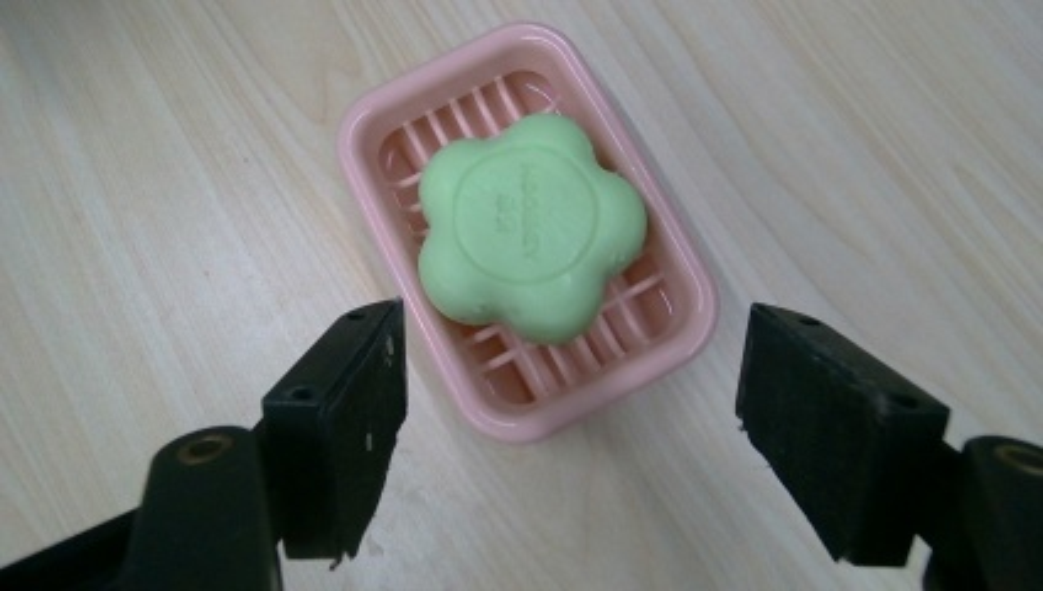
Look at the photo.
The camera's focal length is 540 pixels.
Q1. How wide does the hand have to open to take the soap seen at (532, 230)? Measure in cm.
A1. 6.0 centimetres.

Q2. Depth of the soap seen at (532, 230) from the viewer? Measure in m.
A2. 0.142 metres.

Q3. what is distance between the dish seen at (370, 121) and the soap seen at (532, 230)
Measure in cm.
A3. 7.1 centimetres.

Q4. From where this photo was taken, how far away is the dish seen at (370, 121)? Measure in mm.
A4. 171 millimetres.

